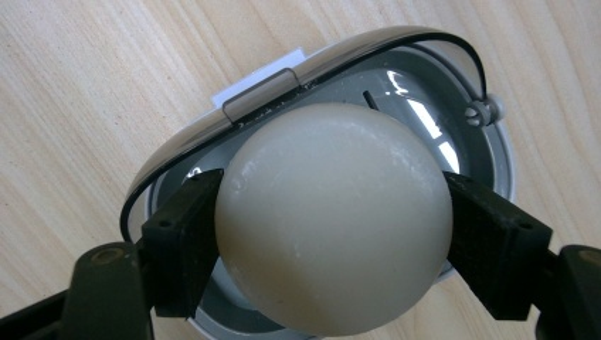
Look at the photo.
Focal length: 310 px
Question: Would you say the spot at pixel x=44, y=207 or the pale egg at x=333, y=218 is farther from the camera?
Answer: The spot at pixel x=44, y=207.

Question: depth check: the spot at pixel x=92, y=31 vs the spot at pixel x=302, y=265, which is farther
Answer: The spot at pixel x=92, y=31.

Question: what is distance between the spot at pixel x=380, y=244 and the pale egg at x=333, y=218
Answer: Approximately 0.5 in.

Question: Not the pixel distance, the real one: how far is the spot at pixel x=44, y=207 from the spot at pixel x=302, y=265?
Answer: Approximately 5.8 in.

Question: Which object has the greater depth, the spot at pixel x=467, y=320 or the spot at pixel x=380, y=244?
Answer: The spot at pixel x=467, y=320.

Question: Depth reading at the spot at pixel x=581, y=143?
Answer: Approximately 6.1 in.

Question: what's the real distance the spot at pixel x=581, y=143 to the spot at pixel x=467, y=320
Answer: Approximately 4.4 in.

